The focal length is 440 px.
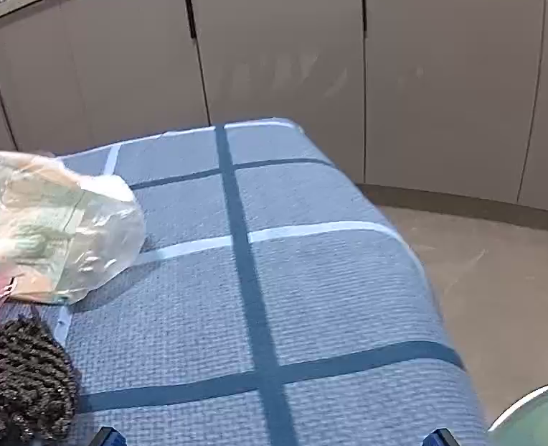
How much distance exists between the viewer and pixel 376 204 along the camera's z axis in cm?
121.7

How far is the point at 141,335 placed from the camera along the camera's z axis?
0.20 m

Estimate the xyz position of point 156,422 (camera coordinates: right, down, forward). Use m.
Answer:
(-0.048, 0.079, 0.161)

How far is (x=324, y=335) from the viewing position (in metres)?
0.19

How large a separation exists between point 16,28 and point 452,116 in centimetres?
132.0

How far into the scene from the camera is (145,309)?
22.0cm

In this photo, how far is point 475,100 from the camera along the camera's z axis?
3.180 ft

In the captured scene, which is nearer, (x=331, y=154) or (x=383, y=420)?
(x=383, y=420)

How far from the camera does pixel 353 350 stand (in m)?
0.18

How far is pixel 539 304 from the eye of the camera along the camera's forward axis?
864 millimetres

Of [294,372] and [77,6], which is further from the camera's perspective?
[77,6]

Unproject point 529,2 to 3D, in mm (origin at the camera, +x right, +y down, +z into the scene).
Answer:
(562, -535, 795)

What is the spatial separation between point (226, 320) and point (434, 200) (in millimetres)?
1052

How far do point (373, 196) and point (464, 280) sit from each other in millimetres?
363

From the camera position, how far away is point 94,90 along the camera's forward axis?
124.2 cm

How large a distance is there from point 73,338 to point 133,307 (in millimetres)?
36

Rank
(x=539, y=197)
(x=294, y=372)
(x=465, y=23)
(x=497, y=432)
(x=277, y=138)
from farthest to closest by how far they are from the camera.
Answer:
1. (x=539, y=197)
2. (x=465, y=23)
3. (x=277, y=138)
4. (x=497, y=432)
5. (x=294, y=372)
